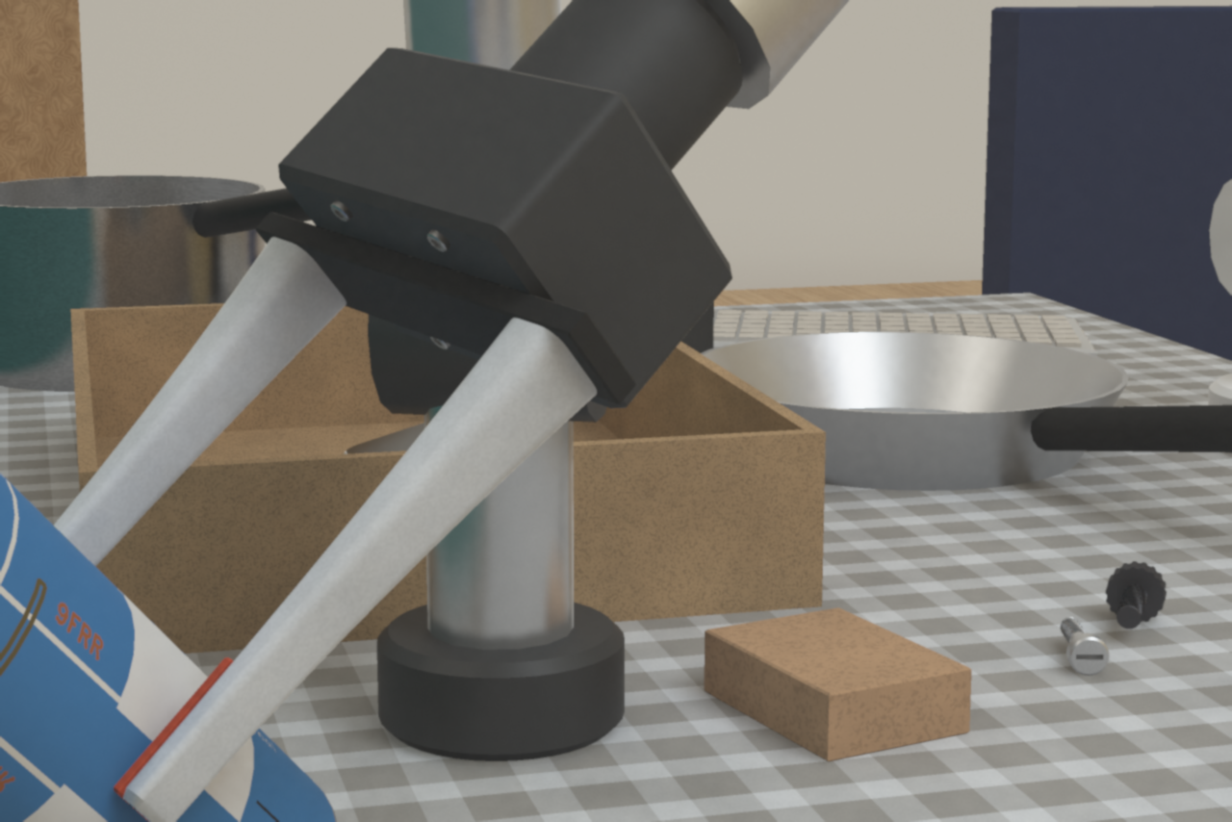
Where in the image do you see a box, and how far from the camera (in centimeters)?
(837, 682), 75.4 centimeters

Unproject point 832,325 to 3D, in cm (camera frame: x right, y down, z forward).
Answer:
(14.8, -5.8, 151.3)

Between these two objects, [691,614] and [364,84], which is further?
[691,614]

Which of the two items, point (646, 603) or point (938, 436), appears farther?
point (938, 436)

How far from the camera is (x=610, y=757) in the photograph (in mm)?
752

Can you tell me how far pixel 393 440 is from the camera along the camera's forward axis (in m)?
1.048

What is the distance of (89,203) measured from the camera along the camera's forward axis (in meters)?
1.534

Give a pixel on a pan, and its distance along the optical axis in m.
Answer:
(957,388), 1.302 m

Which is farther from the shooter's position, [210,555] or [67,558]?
[210,555]

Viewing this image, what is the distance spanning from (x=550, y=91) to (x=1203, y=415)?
0.640 meters

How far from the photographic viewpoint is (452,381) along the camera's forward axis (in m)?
0.735

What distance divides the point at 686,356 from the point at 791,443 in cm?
18.6

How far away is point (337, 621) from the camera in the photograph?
1.334 feet

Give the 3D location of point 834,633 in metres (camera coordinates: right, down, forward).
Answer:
(0.080, 0.082, 0.808)

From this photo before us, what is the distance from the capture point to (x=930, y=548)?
3.334 ft

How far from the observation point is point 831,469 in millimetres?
1128

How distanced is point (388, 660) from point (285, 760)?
31.5 cm

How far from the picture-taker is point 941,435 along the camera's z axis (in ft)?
3.609

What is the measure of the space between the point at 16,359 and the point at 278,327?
949mm
